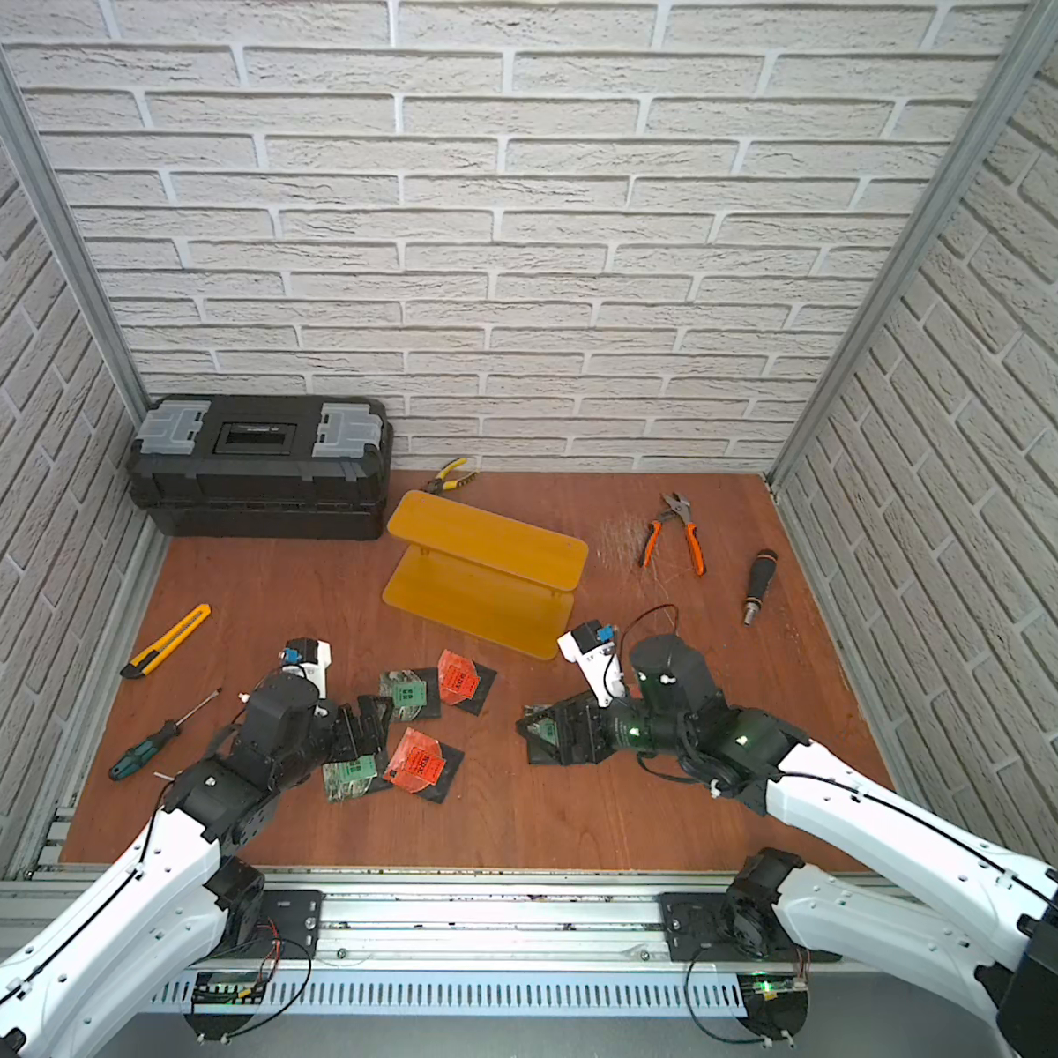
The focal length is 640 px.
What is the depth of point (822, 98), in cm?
78.2
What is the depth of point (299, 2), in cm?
71.2
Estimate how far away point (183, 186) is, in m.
0.864
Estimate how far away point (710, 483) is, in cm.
123.2
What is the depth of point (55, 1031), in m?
0.438
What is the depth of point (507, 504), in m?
1.190
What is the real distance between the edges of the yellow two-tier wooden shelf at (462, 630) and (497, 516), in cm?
19.3
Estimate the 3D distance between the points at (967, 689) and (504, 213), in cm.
87.8
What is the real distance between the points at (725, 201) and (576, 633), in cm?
63.5
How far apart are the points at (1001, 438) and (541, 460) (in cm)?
68.0
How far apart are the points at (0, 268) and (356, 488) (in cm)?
53.1
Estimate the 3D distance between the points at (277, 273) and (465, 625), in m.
0.610
